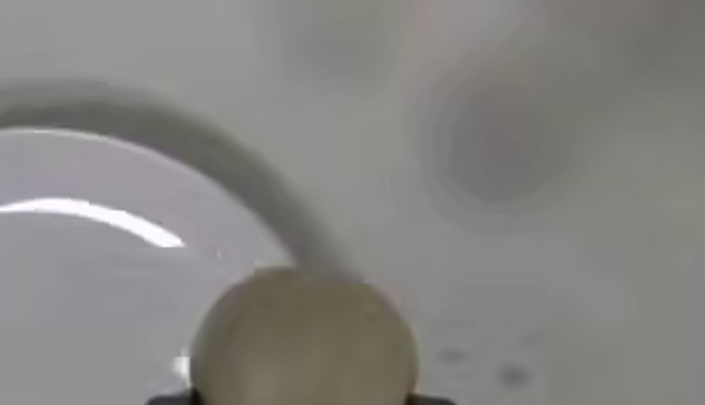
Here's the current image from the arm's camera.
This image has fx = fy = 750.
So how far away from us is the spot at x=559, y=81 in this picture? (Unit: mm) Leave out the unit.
447
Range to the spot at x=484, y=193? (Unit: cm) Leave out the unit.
44.2
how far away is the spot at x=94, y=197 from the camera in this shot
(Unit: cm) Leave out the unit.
37.1
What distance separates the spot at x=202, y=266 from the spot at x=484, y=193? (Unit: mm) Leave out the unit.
167
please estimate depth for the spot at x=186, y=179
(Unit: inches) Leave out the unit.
14.6
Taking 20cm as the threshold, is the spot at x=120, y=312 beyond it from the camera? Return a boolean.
true
